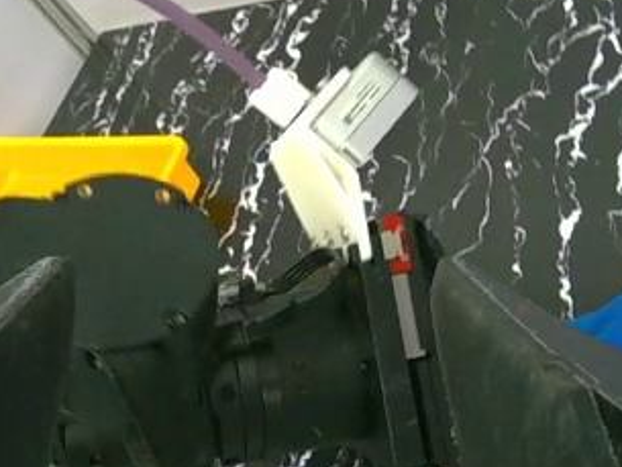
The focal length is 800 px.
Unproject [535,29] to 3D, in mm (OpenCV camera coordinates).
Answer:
(216, -198, 772)

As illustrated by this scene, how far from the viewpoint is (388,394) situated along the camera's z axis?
0.868 ft

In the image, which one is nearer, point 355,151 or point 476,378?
point 476,378

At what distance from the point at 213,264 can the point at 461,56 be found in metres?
0.64

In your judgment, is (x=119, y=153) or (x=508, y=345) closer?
(x=508, y=345)

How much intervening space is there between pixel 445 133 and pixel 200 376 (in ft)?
1.83

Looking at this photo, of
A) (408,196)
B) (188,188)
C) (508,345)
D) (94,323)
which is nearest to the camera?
(508,345)

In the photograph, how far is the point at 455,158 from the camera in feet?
2.39

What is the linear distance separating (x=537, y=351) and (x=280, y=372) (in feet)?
0.57

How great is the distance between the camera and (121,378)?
20.2cm

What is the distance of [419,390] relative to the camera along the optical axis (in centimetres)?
27.2

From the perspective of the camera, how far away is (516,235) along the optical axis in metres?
0.66

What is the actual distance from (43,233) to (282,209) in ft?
1.92

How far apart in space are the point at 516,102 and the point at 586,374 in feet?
2.20

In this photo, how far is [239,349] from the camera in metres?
0.27

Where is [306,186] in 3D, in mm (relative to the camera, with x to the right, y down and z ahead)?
(-2, -17, 291)

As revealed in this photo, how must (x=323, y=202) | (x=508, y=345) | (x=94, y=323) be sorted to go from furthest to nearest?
(x=323, y=202) → (x=94, y=323) → (x=508, y=345)

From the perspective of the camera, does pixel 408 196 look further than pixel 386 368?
Yes

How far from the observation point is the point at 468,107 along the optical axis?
0.76 meters

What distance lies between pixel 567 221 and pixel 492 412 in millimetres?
557

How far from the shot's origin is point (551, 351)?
10.0 centimetres

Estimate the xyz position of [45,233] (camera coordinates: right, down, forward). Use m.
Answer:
(-0.070, 0.000, 0.208)

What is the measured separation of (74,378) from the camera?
20.6 cm
